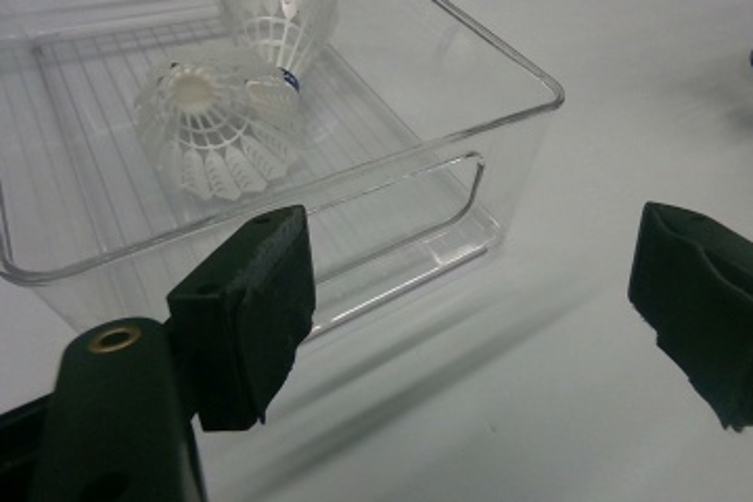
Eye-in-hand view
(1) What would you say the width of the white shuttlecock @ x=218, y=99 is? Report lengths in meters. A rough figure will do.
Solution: 0.07 metres
